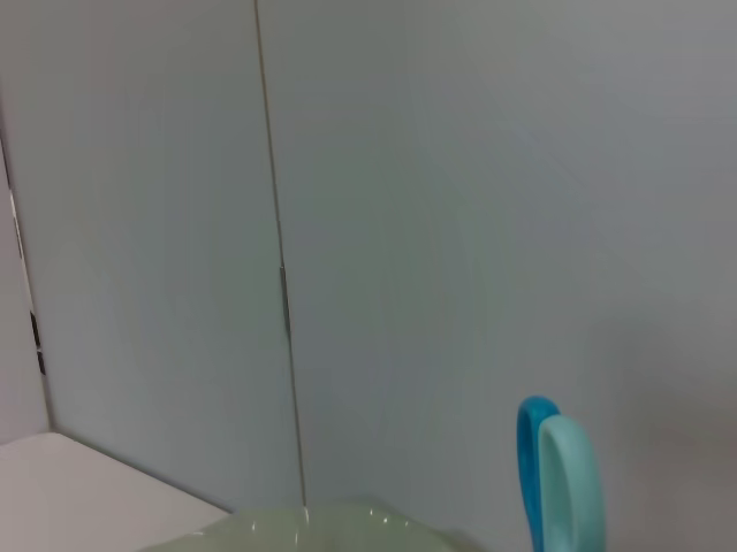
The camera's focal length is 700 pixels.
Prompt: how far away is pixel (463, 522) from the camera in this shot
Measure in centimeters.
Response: 39.6 cm.

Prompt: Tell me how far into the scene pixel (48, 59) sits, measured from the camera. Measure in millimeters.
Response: 606 mm.

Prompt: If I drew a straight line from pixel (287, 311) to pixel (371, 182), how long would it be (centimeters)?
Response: 11.8 cm.

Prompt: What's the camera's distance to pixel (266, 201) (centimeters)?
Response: 45.5 cm.

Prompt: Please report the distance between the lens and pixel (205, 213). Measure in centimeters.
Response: 50.1 cm.

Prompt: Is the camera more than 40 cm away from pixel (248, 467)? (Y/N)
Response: Y.

